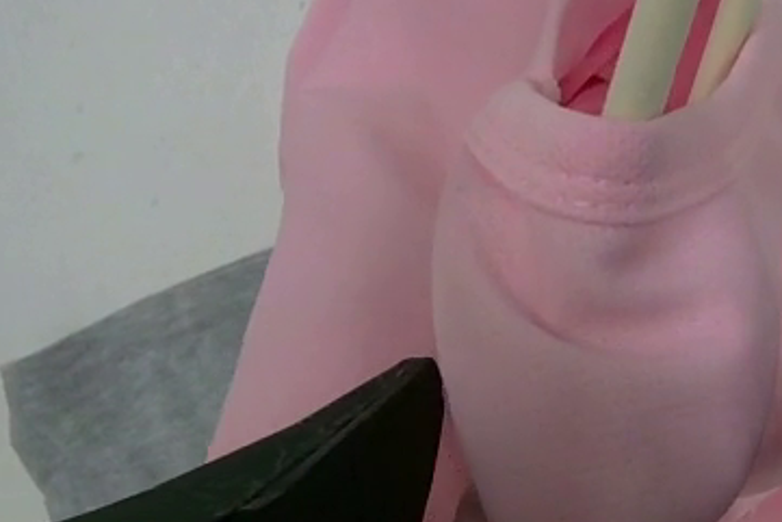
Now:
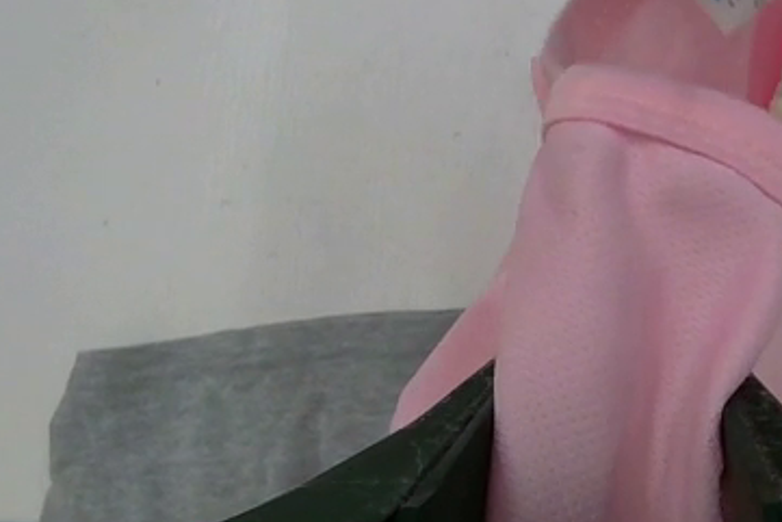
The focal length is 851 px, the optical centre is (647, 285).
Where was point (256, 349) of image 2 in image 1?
[183, 312]
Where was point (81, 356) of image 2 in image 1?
[4, 372]
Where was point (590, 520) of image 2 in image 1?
moved
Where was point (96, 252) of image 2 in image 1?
out of view
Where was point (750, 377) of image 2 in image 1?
on the gripper
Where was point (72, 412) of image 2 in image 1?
[27, 425]
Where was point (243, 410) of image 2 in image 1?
[198, 376]
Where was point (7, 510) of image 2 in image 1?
[19, 520]
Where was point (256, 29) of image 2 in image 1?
out of view
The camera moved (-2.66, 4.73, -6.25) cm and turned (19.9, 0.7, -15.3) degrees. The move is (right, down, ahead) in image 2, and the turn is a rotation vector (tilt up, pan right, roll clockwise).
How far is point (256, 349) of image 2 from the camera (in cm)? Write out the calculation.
In image 1: (183, 312)
Lens distortion: small
Without the rotation = (183, 312) rotated by (-19.9, -0.7, 15.3) degrees = (116, 484)
Shift in x = 116 − 256 = -140 px
Pixels from centre = 116 − 647 = -531 px
Depth = (focal length × move right − pixels from centre × move ahead) ÷ shift = (851 × (-2.66) − (-531) × (-6.25)) ÷ (-140) = (-2263.66 − 3318.75) ÷ (-140) = -5582.41 ÷ (-140) = 39.9 cm
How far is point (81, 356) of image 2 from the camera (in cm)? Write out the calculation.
In image 1: (4, 372)
Lens distortion: too large to triangulate
Depth by eye ≈ 39.7 cm
